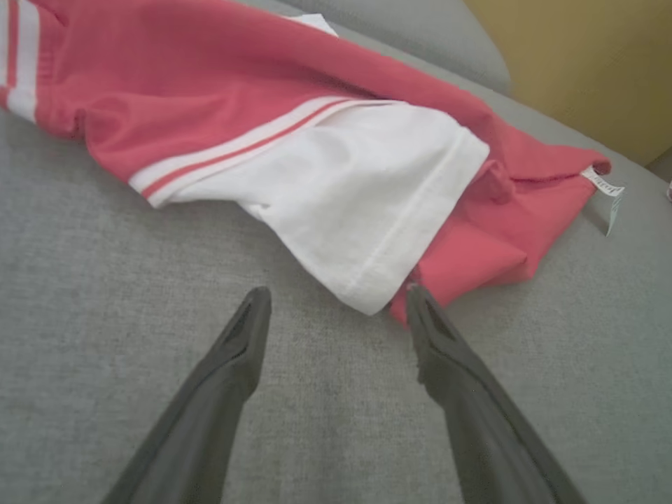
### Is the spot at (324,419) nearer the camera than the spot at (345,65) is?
Yes

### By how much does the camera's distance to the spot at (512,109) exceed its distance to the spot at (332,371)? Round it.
About 0.24 m

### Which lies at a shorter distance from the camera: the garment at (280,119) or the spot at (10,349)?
The spot at (10,349)

